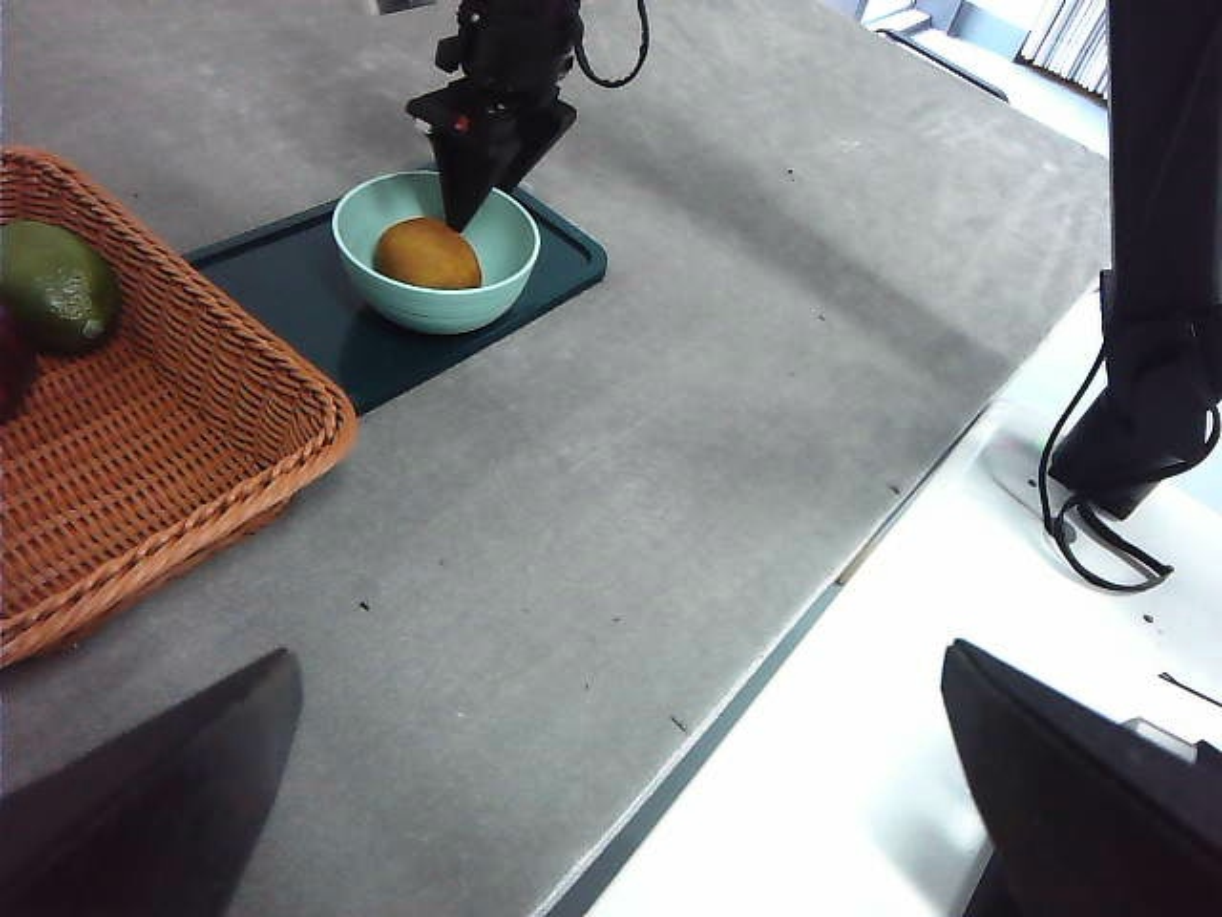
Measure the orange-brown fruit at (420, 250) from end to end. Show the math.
Physical span ≈ 6.1 cm
Opposite edges: (376, 244), (478, 259)
Span in the image = √((478 - 376)² + (259 - 244)²) = 103 px
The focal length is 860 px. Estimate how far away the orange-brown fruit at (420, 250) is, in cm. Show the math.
Distance from the camera = focal length · physical span / span in the image = 860 · 6.1 / 103 = 50.9 cm
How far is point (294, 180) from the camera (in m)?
0.615
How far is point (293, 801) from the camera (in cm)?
34.9
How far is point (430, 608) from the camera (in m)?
0.417
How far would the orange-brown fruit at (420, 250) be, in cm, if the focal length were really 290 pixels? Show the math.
Distance from the camera = focal length · physical span / span in the image = 290 · 6.1 / 103 = 17.2 cm
